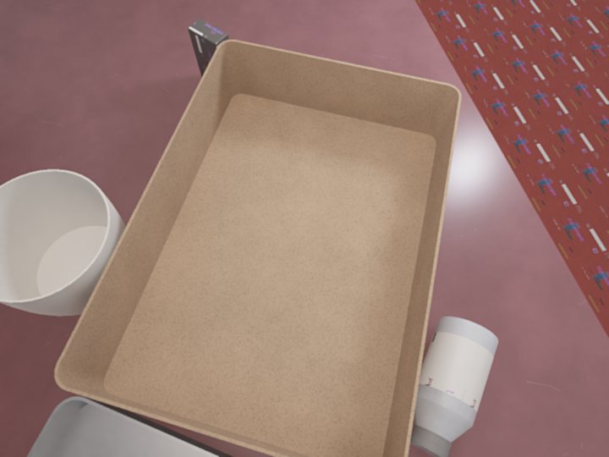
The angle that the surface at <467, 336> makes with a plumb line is 78°.
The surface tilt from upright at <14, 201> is 2°.
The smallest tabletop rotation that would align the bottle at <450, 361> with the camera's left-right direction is 63°.
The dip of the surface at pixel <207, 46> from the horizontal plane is 90°.
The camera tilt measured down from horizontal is 65°.
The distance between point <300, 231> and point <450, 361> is 19 centimeters.
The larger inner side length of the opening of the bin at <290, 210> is 36 centimeters.
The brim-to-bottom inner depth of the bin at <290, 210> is 8 centimeters.
